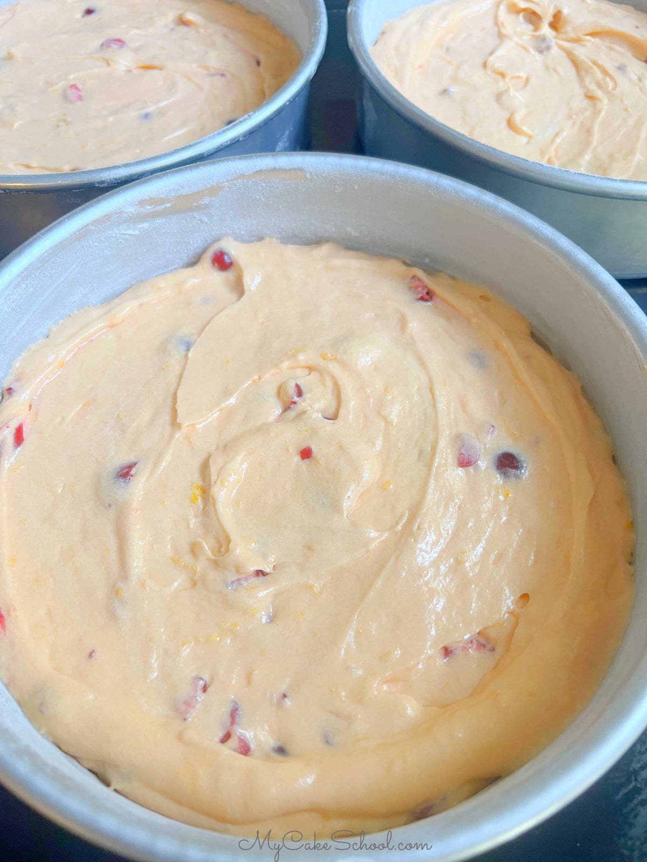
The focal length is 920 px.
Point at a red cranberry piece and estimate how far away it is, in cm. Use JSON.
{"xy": [467, 646], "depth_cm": 27.7}
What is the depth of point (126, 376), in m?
0.329
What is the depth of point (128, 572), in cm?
28.7
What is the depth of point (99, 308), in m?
0.347
